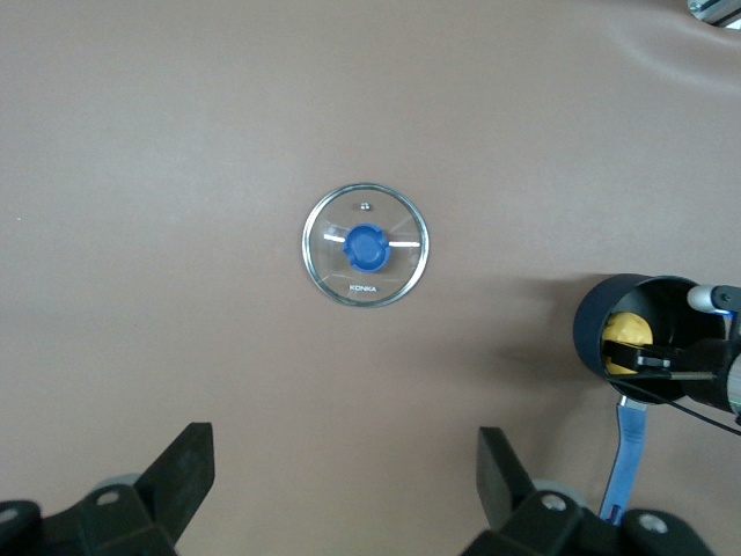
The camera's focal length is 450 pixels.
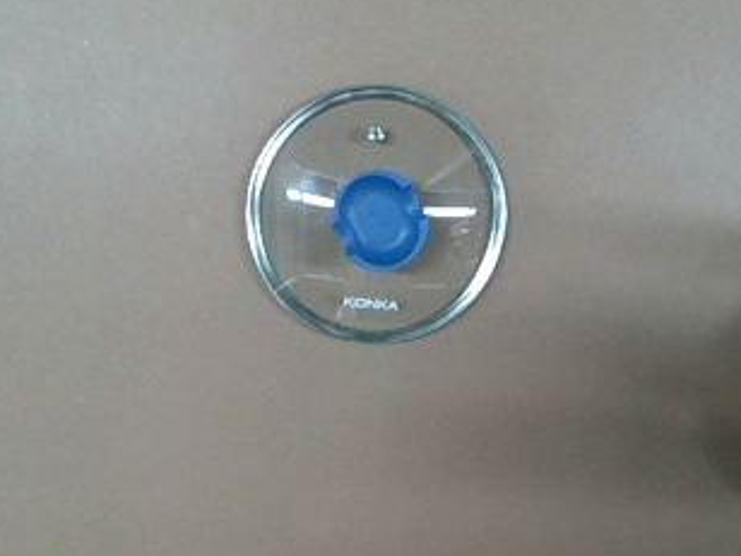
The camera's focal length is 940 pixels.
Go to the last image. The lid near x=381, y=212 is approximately 17cm in width.
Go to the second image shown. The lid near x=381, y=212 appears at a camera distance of 57cm.
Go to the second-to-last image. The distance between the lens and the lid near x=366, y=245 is 57cm.
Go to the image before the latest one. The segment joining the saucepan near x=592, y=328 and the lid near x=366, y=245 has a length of 32cm.
